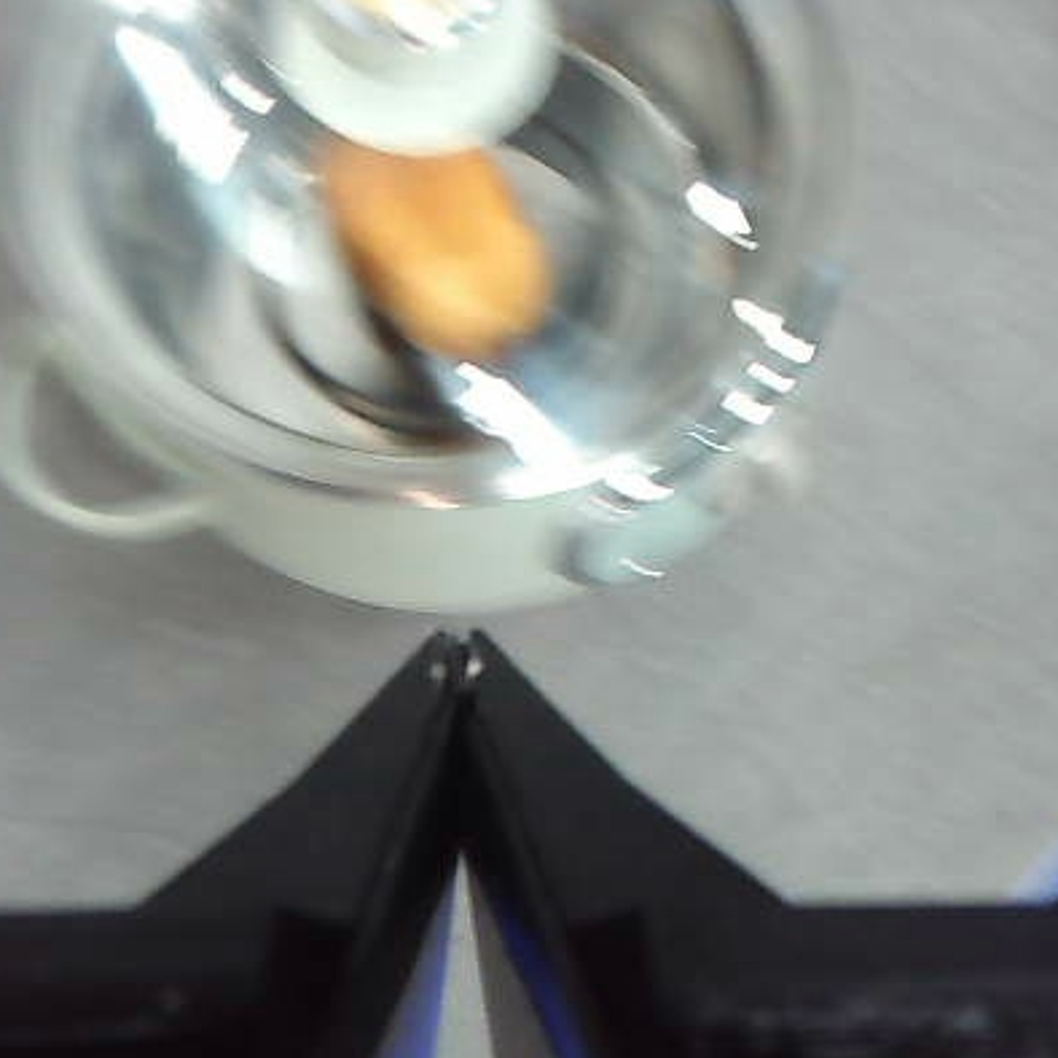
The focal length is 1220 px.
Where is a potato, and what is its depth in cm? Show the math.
Location: (439, 245)
Edge pixels: (359, 280), (510, 193)
Span in the image = sqrt((510 - 359)^2 + (280 - 193)^2) = 174 px
Real span: about 5.8 cm
Distance = focal length * real span / span in the image = 1220 * 5.8 / 174 = 40.7 cm
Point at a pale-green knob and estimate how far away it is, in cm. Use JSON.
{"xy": [406, 6], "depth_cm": 29.4}
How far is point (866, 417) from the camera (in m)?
0.453
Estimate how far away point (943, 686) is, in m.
0.418
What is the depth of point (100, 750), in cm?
42.6
